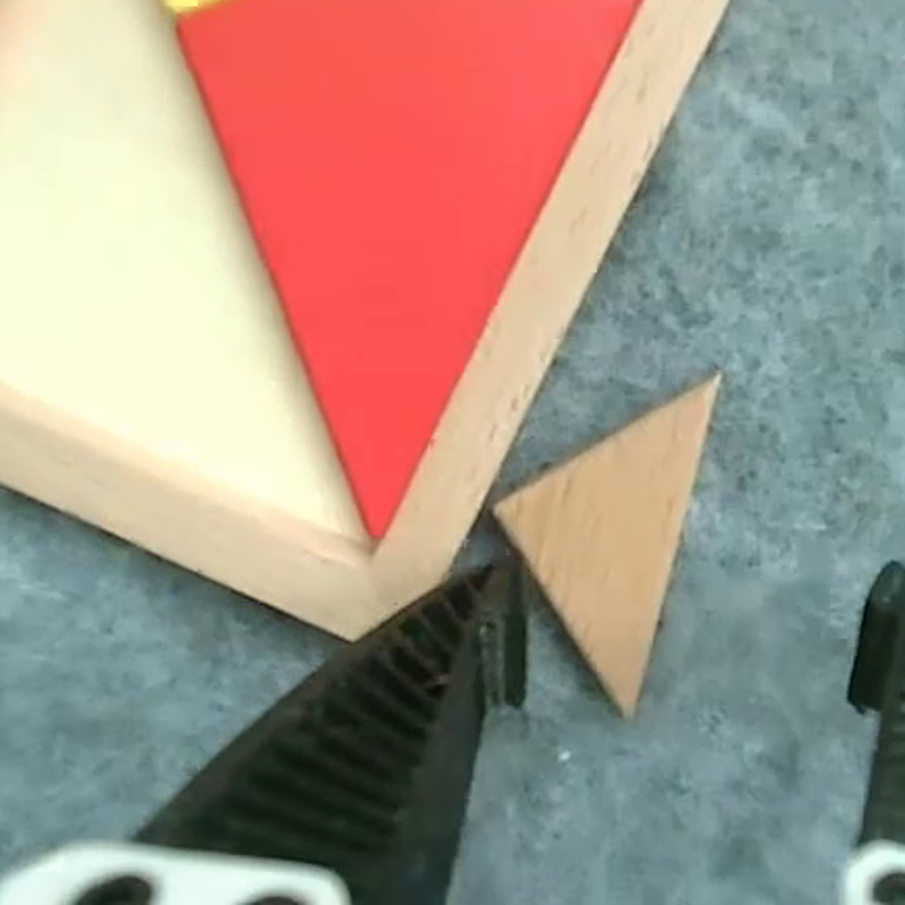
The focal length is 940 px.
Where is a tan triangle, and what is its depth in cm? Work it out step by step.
Position in the image: (598, 525)
Opposite edges: (504, 501), (677, 546)
Span in pixels = √((677 - 504)² + (546 - 501)²) = 179 px
Real span ≈ 2.4 cm
Distance = focal length × real span / span in pixels = 940 × 2.4 / 179 = 12.6 cm
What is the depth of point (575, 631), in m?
0.126
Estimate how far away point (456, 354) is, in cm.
11.6
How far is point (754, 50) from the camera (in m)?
0.122
